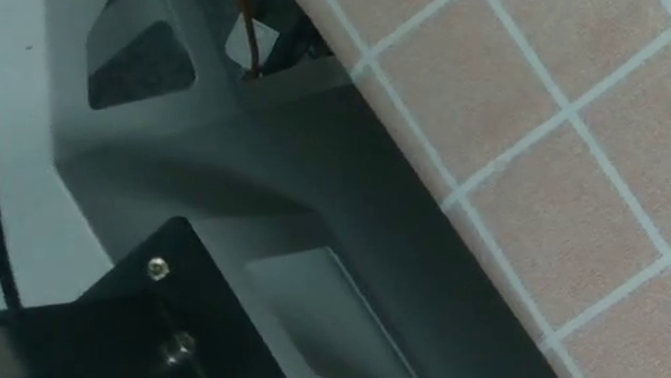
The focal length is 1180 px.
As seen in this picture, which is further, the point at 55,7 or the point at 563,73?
the point at 55,7

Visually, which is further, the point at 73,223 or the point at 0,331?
the point at 73,223

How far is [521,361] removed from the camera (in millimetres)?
655

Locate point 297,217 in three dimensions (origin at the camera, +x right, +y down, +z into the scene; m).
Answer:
(-0.017, 0.013, 0.580)

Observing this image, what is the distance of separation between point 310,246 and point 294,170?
0.085 meters

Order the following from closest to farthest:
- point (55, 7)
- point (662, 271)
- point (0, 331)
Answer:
point (662, 271)
point (0, 331)
point (55, 7)

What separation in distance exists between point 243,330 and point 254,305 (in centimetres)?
1.3

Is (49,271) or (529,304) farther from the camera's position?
(49,271)

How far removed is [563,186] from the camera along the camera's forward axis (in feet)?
1.036

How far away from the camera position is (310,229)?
0.591 m

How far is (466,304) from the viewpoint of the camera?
66.2cm

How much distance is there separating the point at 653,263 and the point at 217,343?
0.445 feet

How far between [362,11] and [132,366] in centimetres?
11.9

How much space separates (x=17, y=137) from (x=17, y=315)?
212 millimetres

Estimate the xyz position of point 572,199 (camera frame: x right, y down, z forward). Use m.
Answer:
(0.063, 0.003, 0.314)

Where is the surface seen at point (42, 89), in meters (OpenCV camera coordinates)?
(-0.119, -0.042, 0.522)

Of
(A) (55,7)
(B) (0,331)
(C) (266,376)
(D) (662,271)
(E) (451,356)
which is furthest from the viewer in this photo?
(E) (451,356)

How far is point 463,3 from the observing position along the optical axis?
0.330 meters

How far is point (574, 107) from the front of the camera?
1.031ft

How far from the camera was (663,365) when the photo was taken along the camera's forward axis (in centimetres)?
30.2

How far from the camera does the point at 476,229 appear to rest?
0.328 metres

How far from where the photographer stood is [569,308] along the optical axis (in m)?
0.315

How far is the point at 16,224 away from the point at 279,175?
0.140 metres
